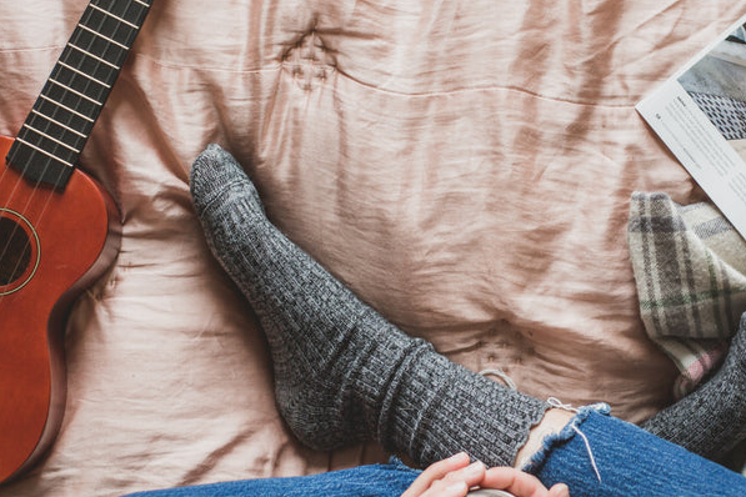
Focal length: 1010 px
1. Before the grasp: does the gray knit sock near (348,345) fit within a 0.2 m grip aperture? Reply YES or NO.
YES
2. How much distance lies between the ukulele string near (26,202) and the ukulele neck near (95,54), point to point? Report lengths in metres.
about 0.111 m
